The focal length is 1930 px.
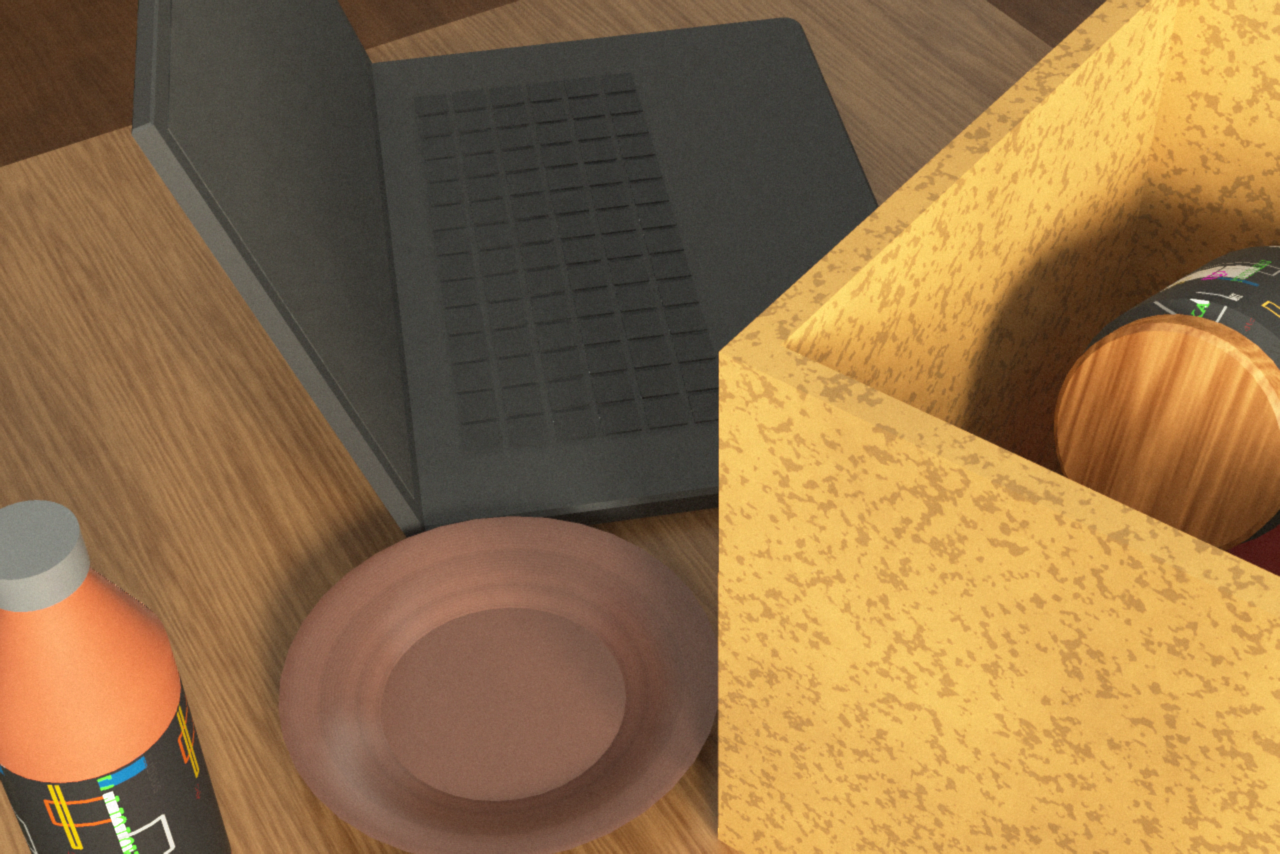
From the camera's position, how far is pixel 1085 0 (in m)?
2.626

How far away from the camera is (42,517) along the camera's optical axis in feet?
1.745

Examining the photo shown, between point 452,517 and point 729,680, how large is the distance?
0.638ft

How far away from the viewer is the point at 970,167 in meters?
0.564

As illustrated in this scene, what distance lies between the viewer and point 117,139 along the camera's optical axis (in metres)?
0.973

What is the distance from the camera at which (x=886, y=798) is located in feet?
1.896

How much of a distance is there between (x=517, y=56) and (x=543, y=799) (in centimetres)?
46.4

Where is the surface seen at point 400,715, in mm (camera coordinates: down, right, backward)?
(104, -86, -695)

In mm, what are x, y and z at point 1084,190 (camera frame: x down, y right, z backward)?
(-80, 151, -652)

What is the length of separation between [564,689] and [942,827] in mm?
179

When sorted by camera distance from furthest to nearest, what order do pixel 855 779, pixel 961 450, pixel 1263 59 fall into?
1. pixel 1263 59
2. pixel 855 779
3. pixel 961 450

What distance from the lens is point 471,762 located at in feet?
2.226

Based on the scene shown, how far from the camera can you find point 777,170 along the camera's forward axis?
0.918 meters

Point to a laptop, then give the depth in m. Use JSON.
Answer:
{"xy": [502, 238], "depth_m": 0.884}

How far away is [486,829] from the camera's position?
25.50 inches

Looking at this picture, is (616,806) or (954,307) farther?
(616,806)

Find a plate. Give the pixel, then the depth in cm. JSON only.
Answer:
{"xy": [499, 688], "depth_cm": 70.3}

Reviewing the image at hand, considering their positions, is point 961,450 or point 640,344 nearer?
point 961,450

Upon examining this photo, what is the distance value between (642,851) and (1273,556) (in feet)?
0.777
